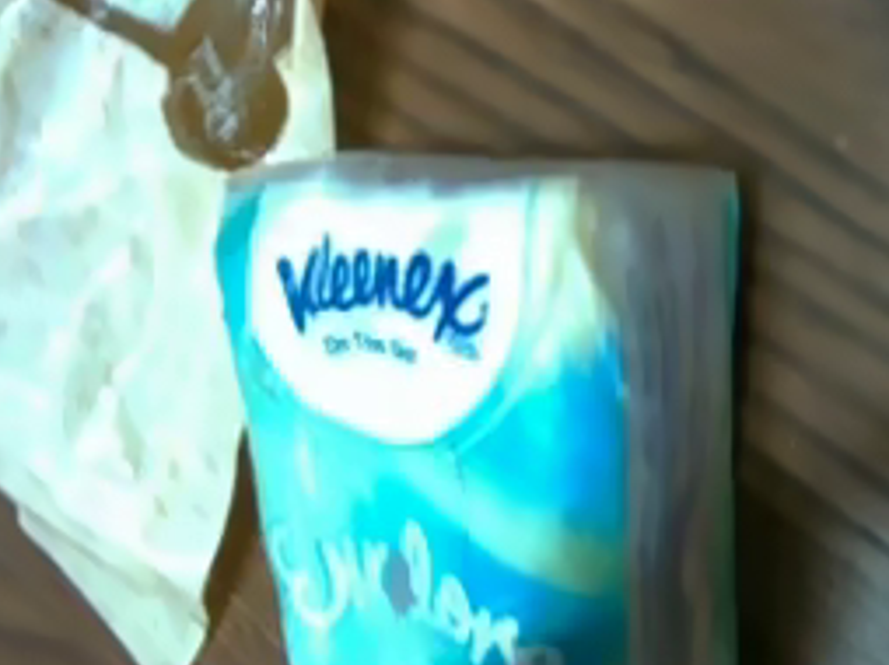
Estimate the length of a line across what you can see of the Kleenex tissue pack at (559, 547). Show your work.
Real size ≈ 5.0 cm
Edges: (269, 549), (734, 546)
Size in pixels = sqrt((734 - 269)^2 + (549 - 546)^2) = 465 px
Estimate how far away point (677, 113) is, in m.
0.116
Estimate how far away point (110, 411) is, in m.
0.155
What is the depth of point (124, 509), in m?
0.162
